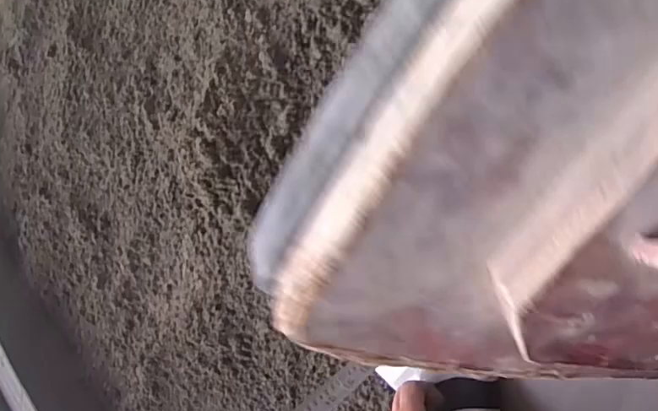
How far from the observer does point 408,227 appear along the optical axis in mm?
105

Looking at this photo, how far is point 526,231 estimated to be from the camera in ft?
0.356

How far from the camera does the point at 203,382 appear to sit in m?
0.750

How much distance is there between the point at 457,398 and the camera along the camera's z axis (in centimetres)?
48.6

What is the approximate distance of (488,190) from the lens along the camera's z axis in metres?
0.102

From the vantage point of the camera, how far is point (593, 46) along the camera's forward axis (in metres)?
0.080

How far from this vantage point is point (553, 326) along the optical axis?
0.362 ft
